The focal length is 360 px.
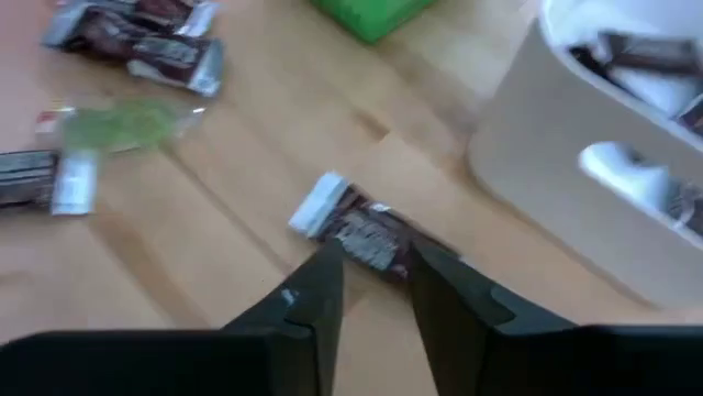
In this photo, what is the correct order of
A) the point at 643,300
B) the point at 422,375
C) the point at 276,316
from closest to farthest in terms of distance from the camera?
the point at 276,316
the point at 422,375
the point at 643,300

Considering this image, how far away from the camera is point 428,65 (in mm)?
207

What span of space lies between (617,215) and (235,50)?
0.196m

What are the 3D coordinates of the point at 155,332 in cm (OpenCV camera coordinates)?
(-1.9, 1.3, 3.5)

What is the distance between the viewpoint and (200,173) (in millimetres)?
165

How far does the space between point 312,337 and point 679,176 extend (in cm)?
11.7

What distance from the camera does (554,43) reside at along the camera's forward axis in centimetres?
10.6

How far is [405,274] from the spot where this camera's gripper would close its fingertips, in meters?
0.042

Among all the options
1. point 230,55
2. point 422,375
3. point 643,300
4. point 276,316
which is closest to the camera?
point 276,316

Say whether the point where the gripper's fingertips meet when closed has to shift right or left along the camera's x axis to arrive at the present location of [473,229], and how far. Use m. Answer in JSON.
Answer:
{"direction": "right", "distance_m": 0.047}

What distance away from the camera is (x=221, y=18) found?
0.206 metres

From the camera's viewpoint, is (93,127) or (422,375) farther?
(93,127)

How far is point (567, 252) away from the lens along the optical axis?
0.543ft

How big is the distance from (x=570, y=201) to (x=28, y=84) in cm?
25.6

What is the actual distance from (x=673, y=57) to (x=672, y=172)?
166 mm

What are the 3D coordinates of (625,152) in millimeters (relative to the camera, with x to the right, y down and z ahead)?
(145, -23, 186)

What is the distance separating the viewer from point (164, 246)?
0.149m

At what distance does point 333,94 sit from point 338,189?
0.060 meters

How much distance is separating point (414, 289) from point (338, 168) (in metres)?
0.088

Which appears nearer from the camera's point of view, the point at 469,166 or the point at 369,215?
the point at 369,215

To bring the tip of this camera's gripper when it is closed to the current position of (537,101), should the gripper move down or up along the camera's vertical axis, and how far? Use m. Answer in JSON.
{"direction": "up", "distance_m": 0.051}

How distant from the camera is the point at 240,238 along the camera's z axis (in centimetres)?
15.4

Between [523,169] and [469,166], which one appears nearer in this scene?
[523,169]

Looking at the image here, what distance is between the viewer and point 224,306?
142mm

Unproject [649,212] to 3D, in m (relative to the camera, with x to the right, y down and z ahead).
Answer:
(0.102, 0.006, 0.121)

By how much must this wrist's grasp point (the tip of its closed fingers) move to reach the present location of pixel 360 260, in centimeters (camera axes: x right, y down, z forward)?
(-0.6, 0.8, 4.1)

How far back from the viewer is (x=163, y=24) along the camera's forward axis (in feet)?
0.611
